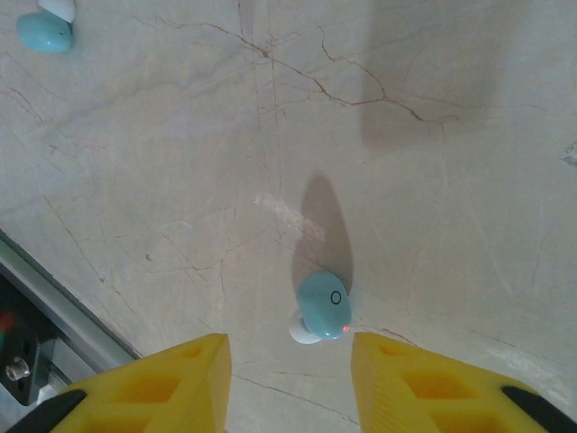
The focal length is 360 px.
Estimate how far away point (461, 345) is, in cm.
10.4
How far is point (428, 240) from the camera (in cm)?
10.2
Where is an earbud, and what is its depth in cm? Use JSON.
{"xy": [324, 306], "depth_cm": 10.9}
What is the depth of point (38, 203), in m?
0.18
